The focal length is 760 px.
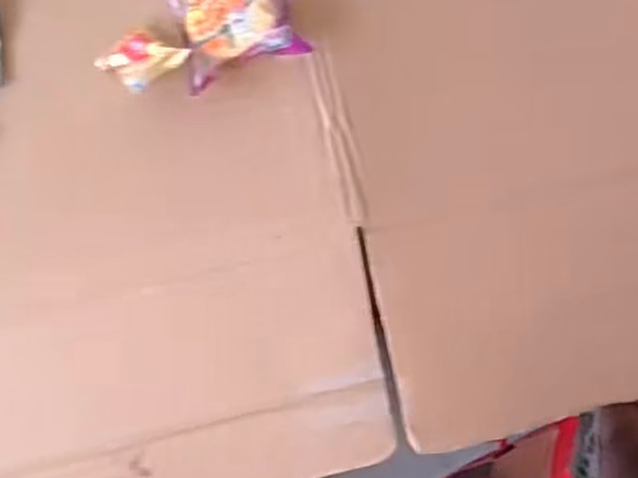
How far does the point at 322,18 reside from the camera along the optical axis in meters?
0.37

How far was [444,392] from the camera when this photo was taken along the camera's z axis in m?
0.37

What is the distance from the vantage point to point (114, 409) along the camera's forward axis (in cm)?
36.6

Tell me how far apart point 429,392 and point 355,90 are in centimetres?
15.1

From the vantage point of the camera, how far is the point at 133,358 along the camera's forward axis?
0.36 m

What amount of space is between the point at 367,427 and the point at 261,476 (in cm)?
5.6

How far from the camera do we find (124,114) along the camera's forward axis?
36.7 centimetres

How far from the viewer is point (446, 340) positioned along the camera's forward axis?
1.220ft

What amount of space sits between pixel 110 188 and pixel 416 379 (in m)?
0.17

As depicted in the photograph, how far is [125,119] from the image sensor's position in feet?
1.20

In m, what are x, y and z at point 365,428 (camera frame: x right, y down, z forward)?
(0.023, 0.092, 0.368)

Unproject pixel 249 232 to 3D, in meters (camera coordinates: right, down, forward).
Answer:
(-0.032, -0.003, 0.362)

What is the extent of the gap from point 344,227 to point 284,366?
7.5cm

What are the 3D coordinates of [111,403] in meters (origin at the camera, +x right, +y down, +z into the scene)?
(-0.095, 0.077, 0.366)

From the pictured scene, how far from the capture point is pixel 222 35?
35.4cm

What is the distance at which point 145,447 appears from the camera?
0.37 meters

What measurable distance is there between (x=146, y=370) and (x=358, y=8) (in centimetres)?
20.1

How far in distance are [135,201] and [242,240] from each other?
0.05 meters
